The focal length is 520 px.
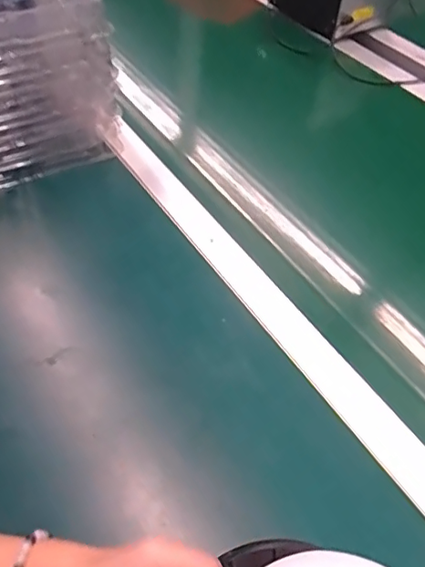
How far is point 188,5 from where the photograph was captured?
1358 millimetres

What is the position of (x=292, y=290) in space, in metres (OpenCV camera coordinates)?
(0.078, 0.008, 0.523)

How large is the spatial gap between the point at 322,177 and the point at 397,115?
17.8 centimetres

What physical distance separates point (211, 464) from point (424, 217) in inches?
32.62

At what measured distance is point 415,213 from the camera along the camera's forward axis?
3.475 feet

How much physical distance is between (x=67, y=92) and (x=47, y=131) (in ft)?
0.16

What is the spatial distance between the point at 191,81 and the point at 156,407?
129.9 cm

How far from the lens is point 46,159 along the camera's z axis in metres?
0.60

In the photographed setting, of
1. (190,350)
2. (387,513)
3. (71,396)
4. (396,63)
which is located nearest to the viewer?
(387,513)

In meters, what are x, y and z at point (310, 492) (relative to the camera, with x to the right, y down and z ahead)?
(0.072, 0.155, 0.382)

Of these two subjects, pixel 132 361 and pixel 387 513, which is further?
pixel 132 361

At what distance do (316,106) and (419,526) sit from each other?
0.80m

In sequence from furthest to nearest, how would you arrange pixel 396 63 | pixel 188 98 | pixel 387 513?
pixel 188 98
pixel 396 63
pixel 387 513

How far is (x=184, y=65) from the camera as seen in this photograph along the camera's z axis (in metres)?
1.52

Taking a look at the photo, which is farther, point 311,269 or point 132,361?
point 311,269

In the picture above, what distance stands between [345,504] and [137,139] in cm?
48.5

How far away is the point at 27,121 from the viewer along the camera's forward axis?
56.5 centimetres

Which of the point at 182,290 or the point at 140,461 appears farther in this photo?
the point at 182,290

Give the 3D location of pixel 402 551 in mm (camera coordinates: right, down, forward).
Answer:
(129, 183, 352)

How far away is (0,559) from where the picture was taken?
0.25 meters

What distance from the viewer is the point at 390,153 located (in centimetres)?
101.4

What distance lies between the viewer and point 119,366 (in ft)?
1.43

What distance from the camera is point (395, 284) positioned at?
3.761ft
